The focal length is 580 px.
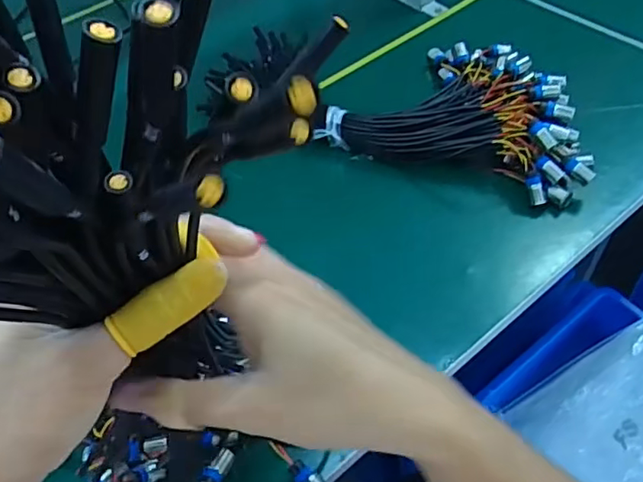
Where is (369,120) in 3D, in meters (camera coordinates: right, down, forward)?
(0.056, -0.140, 0.670)

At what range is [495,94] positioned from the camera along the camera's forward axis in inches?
25.95

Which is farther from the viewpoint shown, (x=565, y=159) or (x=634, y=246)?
(x=634, y=246)

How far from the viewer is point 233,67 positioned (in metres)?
0.773

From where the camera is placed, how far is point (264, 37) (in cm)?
78.9

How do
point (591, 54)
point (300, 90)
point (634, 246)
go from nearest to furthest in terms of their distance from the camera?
point (300, 90), point (591, 54), point (634, 246)

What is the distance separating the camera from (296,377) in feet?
0.847

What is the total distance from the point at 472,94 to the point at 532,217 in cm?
16.5

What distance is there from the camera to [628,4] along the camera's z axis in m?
0.900

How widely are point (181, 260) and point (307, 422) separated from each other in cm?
9.2

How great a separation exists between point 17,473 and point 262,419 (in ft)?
0.318

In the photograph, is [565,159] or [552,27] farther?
[552,27]

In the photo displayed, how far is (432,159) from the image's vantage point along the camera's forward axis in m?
0.656

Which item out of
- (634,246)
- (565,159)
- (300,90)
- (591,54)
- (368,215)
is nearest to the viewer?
(300,90)

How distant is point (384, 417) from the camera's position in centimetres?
25.9

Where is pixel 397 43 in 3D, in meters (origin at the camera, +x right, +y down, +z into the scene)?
(0.105, -0.275, 0.807)

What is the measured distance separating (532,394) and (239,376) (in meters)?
0.595

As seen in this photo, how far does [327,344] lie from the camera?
0.848 ft

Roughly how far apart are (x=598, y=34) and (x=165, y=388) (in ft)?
2.650

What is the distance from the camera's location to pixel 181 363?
293 millimetres

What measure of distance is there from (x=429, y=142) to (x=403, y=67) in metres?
0.189

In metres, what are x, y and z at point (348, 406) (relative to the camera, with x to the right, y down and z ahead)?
(0.012, 0.073, 0.255)

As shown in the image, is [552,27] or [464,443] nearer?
[464,443]
